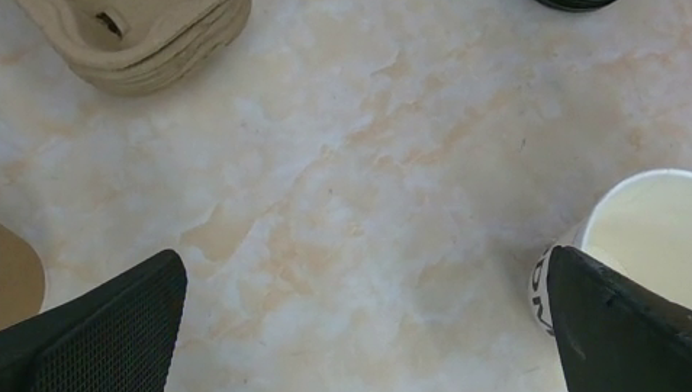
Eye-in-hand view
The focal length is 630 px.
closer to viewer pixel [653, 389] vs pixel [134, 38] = Pixel [653, 389]
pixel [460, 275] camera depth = 361 mm
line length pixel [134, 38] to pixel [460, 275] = 226 mm
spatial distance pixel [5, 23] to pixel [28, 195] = 113 mm
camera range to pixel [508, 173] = 377 mm
